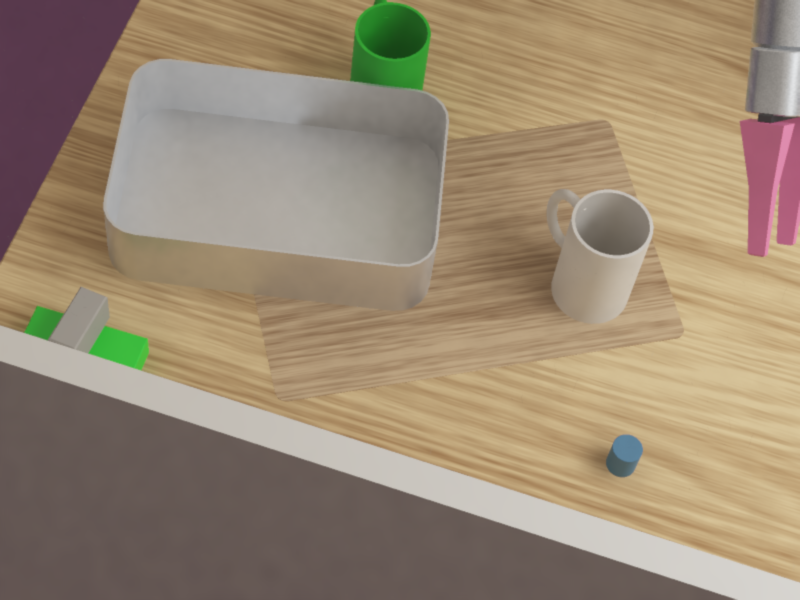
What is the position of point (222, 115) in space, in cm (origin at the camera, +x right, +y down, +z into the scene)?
(-17.4, -18.1, 167.6)

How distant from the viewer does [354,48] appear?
1.619 metres

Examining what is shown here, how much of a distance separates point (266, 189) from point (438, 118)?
0.178 metres

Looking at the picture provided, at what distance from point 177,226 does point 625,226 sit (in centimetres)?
41.7

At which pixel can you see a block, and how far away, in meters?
(82, 321), 1.474 meters

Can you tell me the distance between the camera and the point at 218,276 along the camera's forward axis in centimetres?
155.6

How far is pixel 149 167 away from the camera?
1637mm

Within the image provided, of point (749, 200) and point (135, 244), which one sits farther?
point (135, 244)

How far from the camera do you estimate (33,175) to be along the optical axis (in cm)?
270.8

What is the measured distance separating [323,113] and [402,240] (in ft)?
0.500

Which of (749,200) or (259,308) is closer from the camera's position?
(749,200)

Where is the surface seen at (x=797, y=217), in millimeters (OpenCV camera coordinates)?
(316, -66, 1359)

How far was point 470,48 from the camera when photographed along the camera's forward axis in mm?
1751

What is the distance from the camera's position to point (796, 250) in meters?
1.655

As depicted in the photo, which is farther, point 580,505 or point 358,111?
point 358,111

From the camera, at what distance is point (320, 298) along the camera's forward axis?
157.3 cm

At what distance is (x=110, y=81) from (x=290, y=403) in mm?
399

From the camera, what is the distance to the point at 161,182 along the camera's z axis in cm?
162.9
